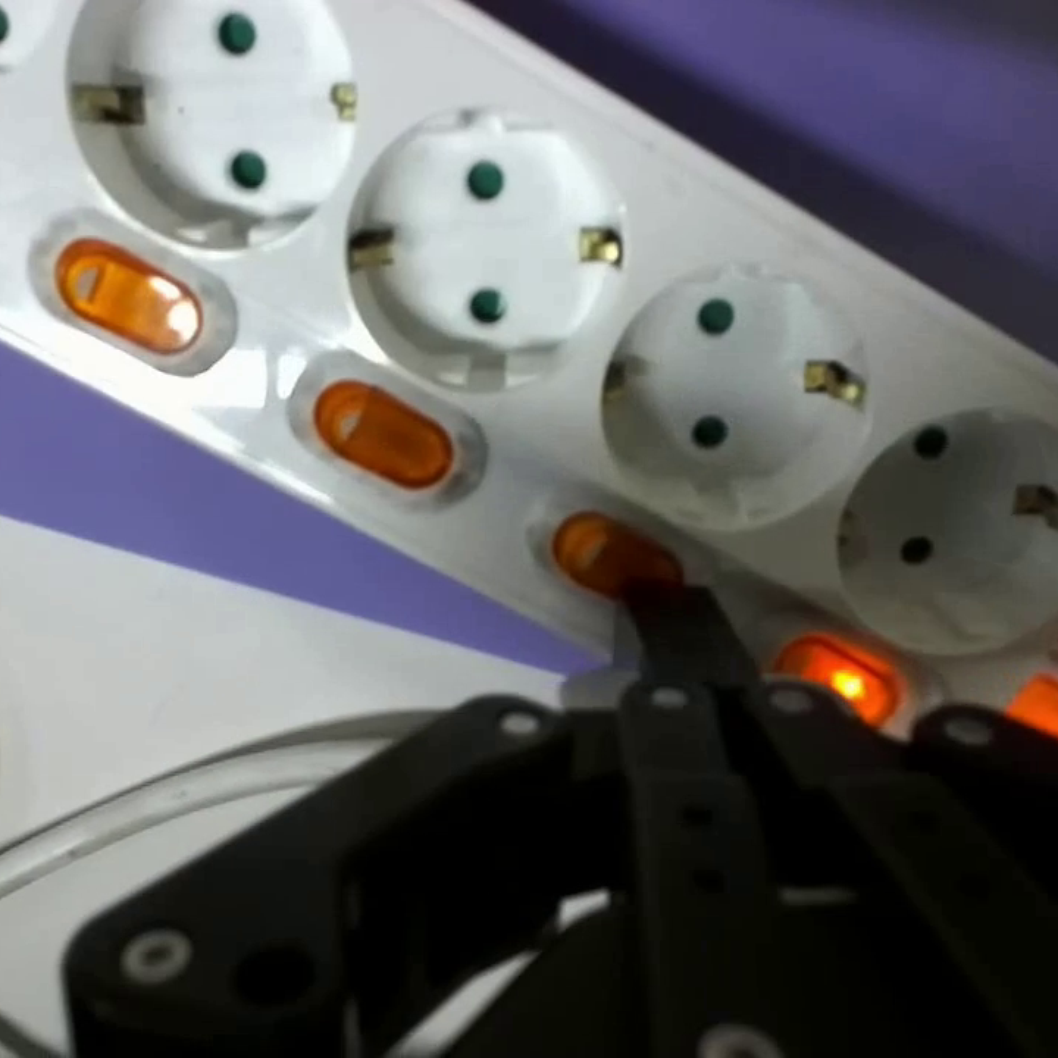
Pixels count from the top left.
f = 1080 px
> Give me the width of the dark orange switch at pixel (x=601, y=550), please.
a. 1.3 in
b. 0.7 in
b
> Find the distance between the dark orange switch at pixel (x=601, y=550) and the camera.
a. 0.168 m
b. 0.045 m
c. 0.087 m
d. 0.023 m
a
